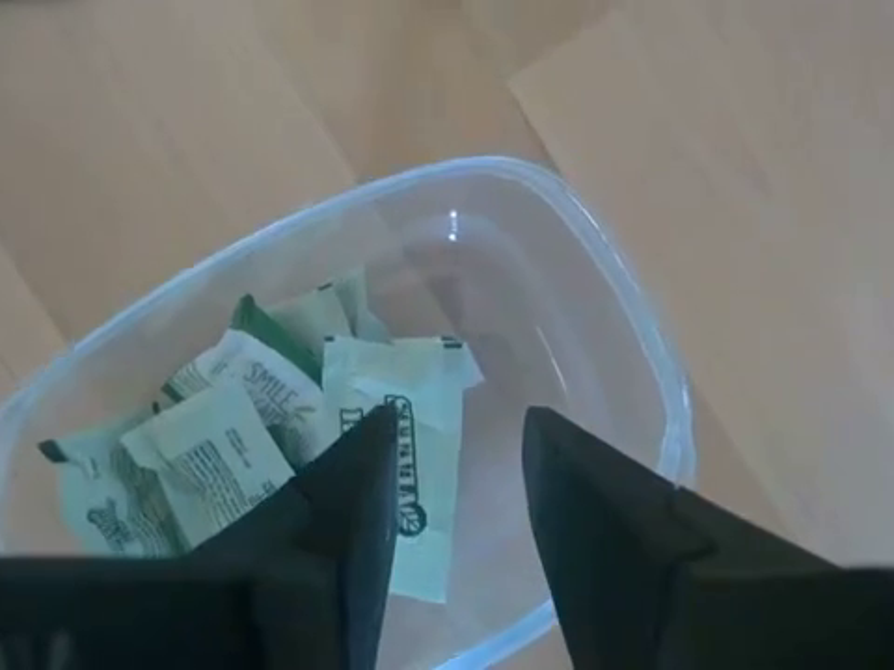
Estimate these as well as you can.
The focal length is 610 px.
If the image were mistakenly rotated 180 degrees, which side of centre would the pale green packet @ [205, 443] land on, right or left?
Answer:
Right
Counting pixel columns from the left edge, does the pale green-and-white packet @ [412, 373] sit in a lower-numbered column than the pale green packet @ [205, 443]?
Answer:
No
